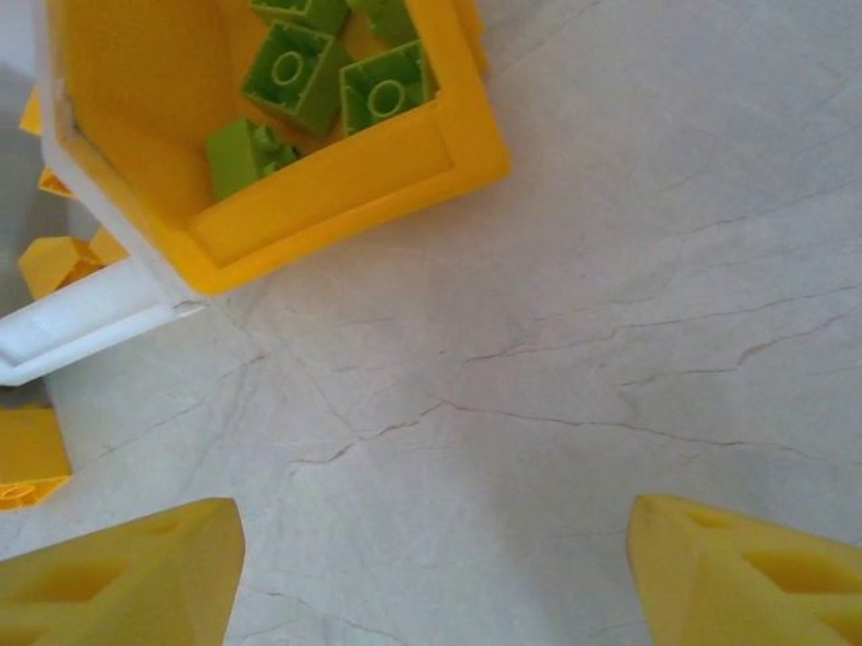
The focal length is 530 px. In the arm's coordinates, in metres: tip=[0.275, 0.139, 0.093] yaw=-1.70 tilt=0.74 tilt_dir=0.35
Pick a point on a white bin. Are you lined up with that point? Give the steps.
White bin: at (81, 330)
Where the gripper would land if it went straight down: (535, 478)
Error right in the picture ≈ -0.168 m
Error up in the picture ≈ 0.055 m
Picture right, in the arm's axes = (cos(yaw), sin(yaw)) = (cos(-1.70), sin(-1.70)) = (-0.129, -0.992)
Picture up, in the arm's axes = (-sin(yaw), cos(yaw)) = (0.992, -0.129)
Move = error right × picture right + error up × picture up = -0.168 × (-0.129, -0.992) + 0.055 × (0.992, -0.129) = (0.076, 0.160) m
Goal = tip + move = (0.275, 0.139) + (0.076, 0.160) = (0.351, 0.299) m
Distance to move = √(0.076² + 0.160²) = 0.177 m
Lined up (within 0.02 m)? 0.177 ≥ 0.02, so no
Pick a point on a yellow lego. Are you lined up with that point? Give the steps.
Yellow lego: at (30, 458)
Where the gripper would land if it went straight down: (535, 478)
Error right in the picture ≈ -0.231 m
Error up in the picture ≈ 0.003 m
Picture right, in the arm's axes = (cos(yaw), sin(yaw)) = (cos(-1.70), sin(-1.70)) = (-0.129, -0.992)
Picture up, in the arm's axes = (-sin(yaw), cos(yaw)) = (0.992, -0.129)
Move = error right × picture right + error up × picture up = -0.231 × (-0.129, -0.992) + 0.003 × (0.992, -0.129) = (0.033, 0.229) m
Goal = tip + move = (0.275, 0.139) + (0.033, 0.229) = (0.308, 0.368) m
Distance to move = √(0.033² + 0.229²) = 0.231 m
Lined up (within 0.02 m)? 0.231 ≥ 0.02, so no
